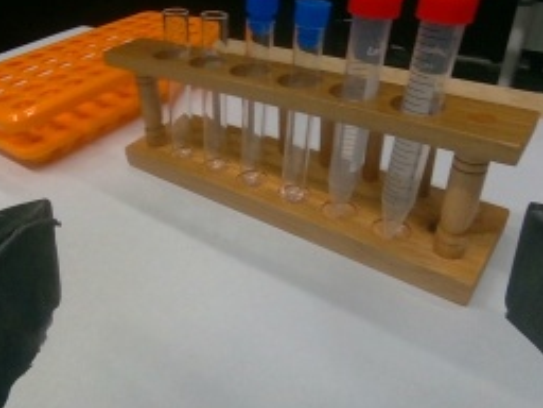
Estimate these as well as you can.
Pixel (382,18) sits 19 centimeters from the camera.
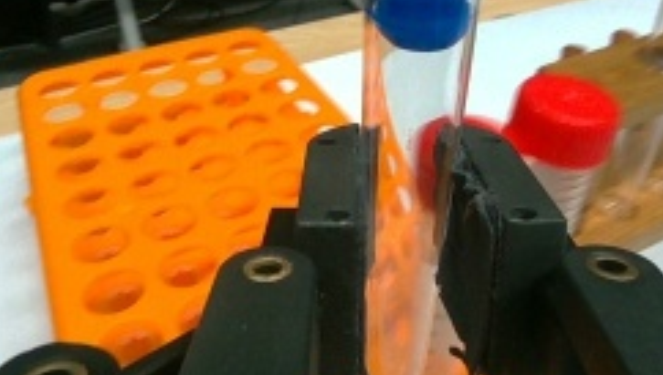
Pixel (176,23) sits 188 centimeters from the camera.
